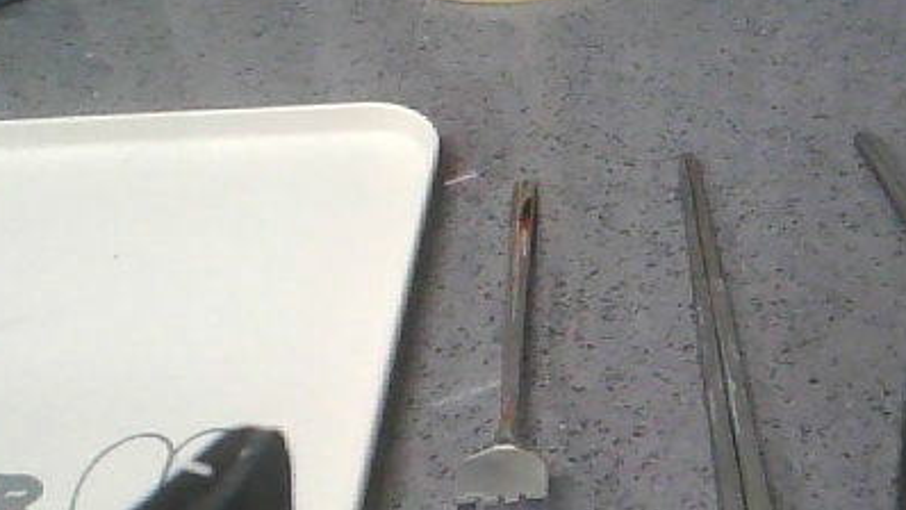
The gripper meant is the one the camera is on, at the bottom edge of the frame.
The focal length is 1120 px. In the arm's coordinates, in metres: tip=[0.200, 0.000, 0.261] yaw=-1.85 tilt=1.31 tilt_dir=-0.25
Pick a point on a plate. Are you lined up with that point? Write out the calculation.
Plate: at (99, 292)
Going straight down, the gripper lands: below the picture
Error right in the picture ~ -0.187 m
Error up in the picture ~ 0.219 m
Picture right, in the arm's axes = (cos(yaw), sin(yaw)) = (cos(-1.85), sin(-1.85)) = (-0.276, -0.961)
Picture up, in the arm's axes = (-sin(yaw), cos(yaw)) = (0.961, -0.276)
Move = error right * picture right + error up * picture up = -0.187 * (-0.276, -0.961) + 0.219 * (0.961, -0.276) = (0.262, 0.119) m
New position = tip + move = (0.200, 0.000) + (0.262, 0.119) = (0.462, 0.119) m
Length of the move = sqrt(0.262**2 + 0.119**2) = 0.288 m
Lined up (within 0.02 m)? 0.288 >= 0.02, so no
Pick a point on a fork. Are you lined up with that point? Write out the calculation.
Fork: at (504, 479)
Going straight down, the gripper lands: below the picture
Error right in the picture ~ -0.041 m
Error up in the picture ~ 0.122 m
Picture right, in the arm's axes = (cos(yaw), sin(yaw)) = (cos(-1.85), sin(-1.85)) = (-0.276, -0.961)
Picture up, in the arm's axes = (-sin(yaw), cos(yaw)) = (0.961, -0.276)
Move = error right * picture right + error up * picture up = -0.041 * (-0.276, -0.961) + 0.122 * (0.961, -0.276) = (0.129, 0.006) m
New position = tip + move = (0.200, 0.000) + (0.129, 0.006) = (0.329, 0.006) m
Length of the move = sqrt(0.129**2 + 0.006**2) = 0.129 m
Lined up (within 0.02 m)? 0.129 >= 0.02, so no
